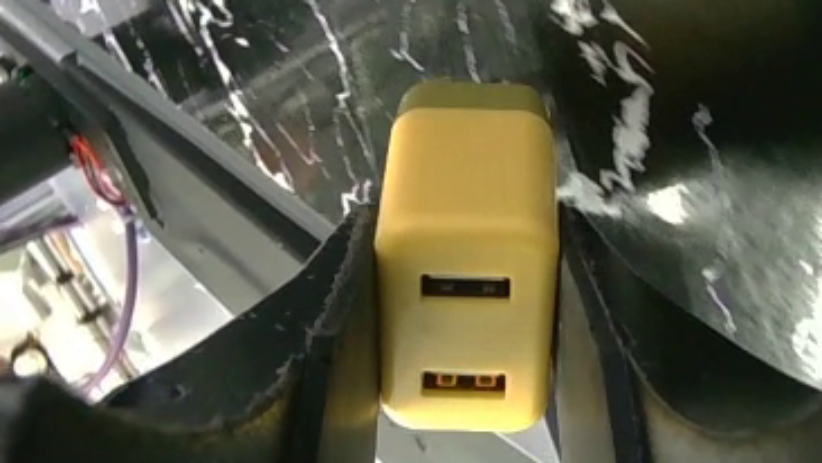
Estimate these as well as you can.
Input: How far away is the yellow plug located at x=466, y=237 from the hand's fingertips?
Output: 1.2 inches
